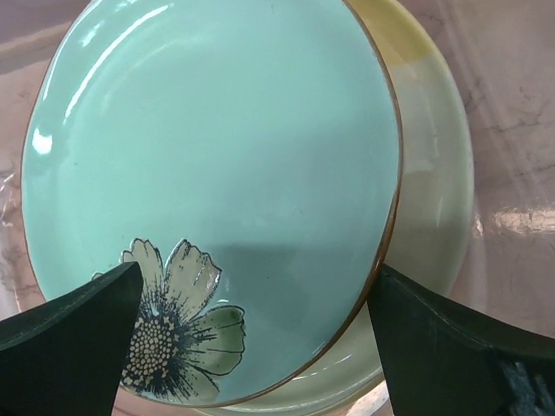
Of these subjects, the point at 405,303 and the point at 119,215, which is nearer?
the point at 405,303

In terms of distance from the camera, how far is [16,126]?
1.065 feet

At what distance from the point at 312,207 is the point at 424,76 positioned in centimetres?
6.9

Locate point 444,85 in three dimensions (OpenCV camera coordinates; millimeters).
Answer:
(65, -47, 155)

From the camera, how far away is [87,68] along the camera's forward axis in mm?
198

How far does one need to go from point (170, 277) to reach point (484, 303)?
159mm

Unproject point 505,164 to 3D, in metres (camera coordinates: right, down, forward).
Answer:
(0.113, -0.022, 0.199)

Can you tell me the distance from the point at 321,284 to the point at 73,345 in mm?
83

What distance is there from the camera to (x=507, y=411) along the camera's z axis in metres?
0.062

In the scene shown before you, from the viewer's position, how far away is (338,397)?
0.548 ft

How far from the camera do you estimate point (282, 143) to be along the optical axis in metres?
0.156

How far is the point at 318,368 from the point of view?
0.549 ft

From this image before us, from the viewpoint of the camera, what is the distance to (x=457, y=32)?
206 mm

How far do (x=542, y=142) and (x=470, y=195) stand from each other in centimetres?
7.4

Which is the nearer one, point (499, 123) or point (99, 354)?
point (99, 354)

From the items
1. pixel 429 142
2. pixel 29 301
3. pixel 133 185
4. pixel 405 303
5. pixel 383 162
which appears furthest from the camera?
pixel 29 301

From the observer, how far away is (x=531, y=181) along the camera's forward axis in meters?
0.195

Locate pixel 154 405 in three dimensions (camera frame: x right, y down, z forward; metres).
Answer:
(-0.090, 0.144, 0.279)

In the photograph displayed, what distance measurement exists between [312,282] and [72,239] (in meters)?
0.135

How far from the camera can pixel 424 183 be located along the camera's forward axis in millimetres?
157

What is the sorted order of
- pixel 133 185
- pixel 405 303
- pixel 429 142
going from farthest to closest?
pixel 133 185, pixel 429 142, pixel 405 303

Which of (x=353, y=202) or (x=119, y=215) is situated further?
(x=119, y=215)

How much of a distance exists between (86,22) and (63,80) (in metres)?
0.032
